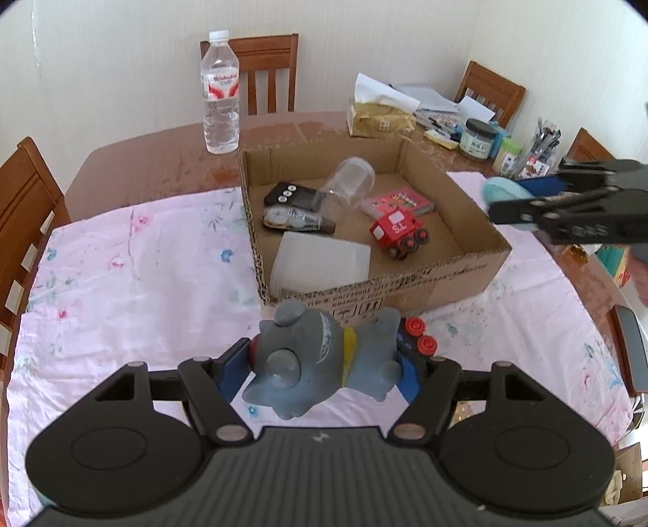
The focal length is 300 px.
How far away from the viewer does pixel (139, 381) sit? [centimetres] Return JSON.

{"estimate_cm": 7.7}

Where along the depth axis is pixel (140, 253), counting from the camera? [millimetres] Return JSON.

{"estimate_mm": 319}

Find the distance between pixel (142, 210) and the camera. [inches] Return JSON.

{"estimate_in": 14.3}

